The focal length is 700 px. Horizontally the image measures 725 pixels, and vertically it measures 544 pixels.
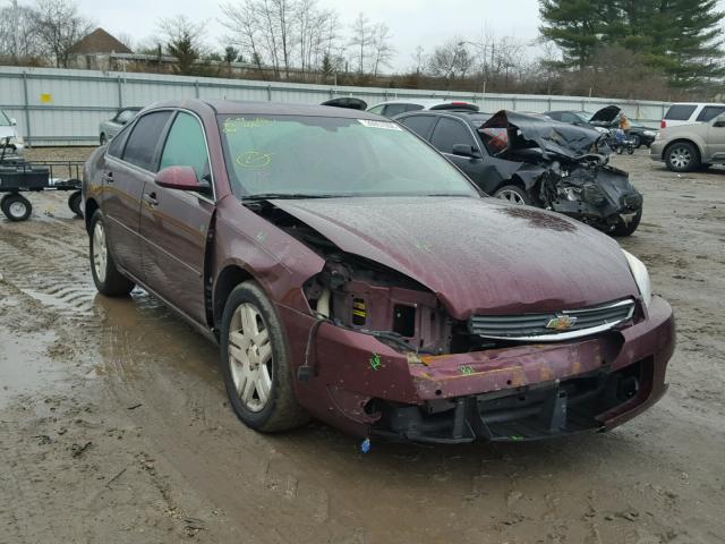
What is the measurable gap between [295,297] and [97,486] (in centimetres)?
116

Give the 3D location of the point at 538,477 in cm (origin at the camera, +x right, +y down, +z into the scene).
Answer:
(79, 92, 315)

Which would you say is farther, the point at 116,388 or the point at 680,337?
the point at 680,337

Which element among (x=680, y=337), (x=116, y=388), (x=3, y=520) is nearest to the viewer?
(x=3, y=520)

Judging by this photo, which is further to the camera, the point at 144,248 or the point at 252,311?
the point at 144,248

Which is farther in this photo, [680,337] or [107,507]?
[680,337]

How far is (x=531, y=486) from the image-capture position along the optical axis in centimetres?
306

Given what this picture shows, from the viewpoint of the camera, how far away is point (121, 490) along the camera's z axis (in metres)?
2.97

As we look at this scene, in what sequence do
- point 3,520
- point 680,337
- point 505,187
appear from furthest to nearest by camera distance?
point 505,187, point 680,337, point 3,520

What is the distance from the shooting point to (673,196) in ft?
47.5

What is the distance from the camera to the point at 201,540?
8.63 ft

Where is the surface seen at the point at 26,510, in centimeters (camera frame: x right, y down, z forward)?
(-134, 95, 282)

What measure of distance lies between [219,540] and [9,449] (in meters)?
1.33

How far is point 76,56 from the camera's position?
48938mm

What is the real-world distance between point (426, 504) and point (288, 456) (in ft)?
2.37

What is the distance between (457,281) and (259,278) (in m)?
0.97

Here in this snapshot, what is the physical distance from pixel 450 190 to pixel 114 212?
2568 mm

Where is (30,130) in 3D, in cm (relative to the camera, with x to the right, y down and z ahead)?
(-1112, -472, 2356)

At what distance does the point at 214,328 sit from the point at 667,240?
295 inches

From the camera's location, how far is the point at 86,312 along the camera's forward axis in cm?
557

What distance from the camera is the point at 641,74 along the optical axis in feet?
164

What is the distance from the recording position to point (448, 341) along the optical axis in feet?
9.70

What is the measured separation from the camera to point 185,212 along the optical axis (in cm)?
412
